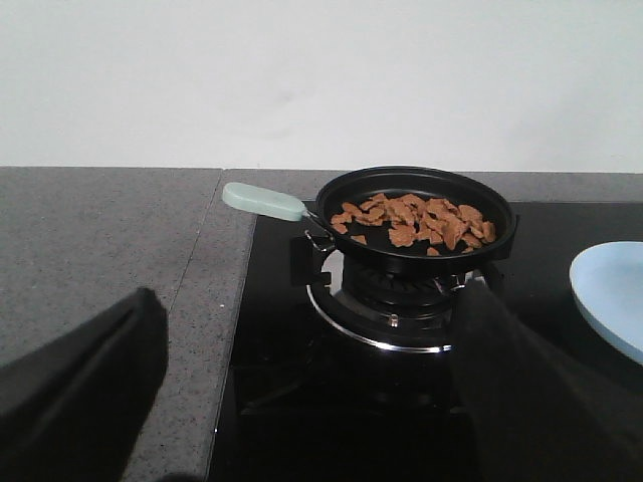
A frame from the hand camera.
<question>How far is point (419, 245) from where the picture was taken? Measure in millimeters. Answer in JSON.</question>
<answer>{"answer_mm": 406}</answer>
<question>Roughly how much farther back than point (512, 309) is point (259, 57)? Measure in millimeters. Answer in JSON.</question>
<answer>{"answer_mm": 184}</answer>
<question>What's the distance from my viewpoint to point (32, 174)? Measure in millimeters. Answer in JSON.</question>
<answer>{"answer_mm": 667}</answer>
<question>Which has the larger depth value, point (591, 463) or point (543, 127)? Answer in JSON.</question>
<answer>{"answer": "point (543, 127)"}</answer>
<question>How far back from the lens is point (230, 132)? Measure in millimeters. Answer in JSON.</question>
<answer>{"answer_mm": 671}</answer>
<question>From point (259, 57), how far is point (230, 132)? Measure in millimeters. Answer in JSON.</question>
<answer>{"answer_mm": 108}</answer>
